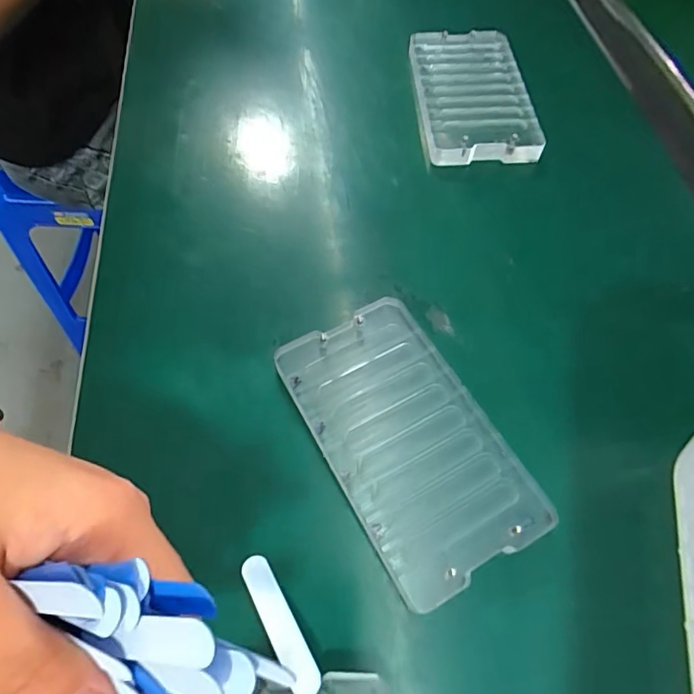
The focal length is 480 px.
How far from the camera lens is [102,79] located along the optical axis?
0.629 meters

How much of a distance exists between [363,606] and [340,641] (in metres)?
0.014

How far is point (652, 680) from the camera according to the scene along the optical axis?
17.0cm

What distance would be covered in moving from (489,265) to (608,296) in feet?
0.210

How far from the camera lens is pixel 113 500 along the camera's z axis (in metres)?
0.136

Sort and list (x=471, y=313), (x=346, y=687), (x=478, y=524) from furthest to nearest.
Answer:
(x=471, y=313) → (x=478, y=524) → (x=346, y=687)

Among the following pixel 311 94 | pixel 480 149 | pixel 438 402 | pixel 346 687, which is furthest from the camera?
pixel 311 94

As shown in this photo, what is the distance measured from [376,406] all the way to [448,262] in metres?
0.096

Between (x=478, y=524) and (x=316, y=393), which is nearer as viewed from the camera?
(x=478, y=524)

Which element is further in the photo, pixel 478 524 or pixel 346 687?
pixel 478 524

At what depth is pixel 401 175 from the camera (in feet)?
0.974

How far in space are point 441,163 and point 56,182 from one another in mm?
564

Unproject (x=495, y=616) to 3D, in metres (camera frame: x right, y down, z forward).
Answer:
(0.056, 0.101, 0.179)

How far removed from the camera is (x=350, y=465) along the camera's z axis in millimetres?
195

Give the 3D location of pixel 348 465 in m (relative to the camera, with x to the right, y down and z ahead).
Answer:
(0.001, 0.048, 0.195)

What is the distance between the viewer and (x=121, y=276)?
0.820ft

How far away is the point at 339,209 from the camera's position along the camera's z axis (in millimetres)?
276

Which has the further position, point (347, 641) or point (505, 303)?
point (505, 303)

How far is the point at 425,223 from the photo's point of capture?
0.897ft

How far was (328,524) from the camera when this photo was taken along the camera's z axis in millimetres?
194

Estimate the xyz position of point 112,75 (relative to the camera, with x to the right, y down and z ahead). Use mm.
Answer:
(-306, -354, 622)

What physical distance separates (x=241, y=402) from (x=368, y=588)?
0.095 m

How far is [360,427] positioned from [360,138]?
0.204 meters
